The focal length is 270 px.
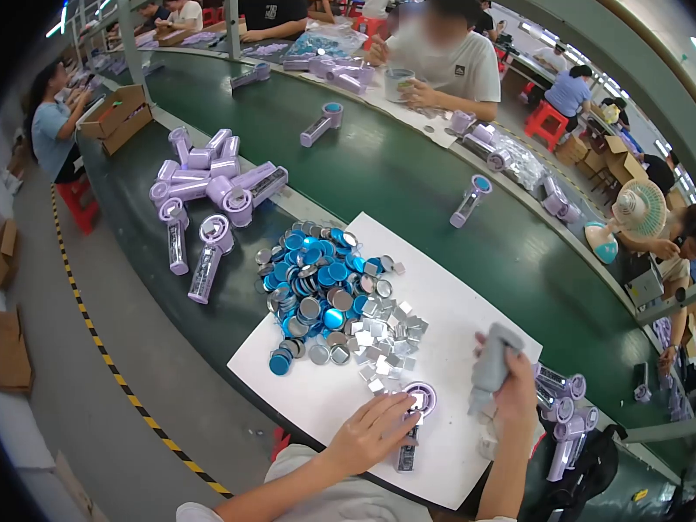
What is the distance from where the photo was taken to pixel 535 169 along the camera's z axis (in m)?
0.652

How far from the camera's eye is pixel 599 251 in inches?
22.35

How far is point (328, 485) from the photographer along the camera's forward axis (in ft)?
0.910

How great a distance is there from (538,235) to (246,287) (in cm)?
72.4

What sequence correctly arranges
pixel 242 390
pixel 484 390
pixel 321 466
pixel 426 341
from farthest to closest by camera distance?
1. pixel 426 341
2. pixel 242 390
3. pixel 484 390
4. pixel 321 466

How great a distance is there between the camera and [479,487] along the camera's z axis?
29.8 cm

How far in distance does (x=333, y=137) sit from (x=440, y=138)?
0.304 metres

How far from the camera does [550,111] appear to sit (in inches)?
71.75

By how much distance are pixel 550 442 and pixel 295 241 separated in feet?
2.184

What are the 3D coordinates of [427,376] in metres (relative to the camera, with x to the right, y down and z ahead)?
(0.129, 0.191, 0.397)

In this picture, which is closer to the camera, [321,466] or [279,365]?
[321,466]

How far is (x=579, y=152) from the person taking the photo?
1.759 m

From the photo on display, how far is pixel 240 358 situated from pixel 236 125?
78.8 centimetres

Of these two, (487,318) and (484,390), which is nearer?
(484,390)

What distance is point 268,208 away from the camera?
0.504 m

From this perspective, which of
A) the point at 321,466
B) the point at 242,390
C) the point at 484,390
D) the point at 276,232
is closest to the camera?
the point at 321,466

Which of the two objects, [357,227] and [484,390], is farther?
[357,227]

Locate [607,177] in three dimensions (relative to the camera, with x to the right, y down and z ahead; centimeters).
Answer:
(273.7, -96.7, 171.9)

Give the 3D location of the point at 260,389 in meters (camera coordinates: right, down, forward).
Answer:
(-0.140, 0.196, 0.365)

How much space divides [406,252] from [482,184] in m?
0.274

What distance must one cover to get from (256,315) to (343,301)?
0.148m

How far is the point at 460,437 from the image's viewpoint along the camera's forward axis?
356 mm

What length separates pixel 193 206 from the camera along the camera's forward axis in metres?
0.507
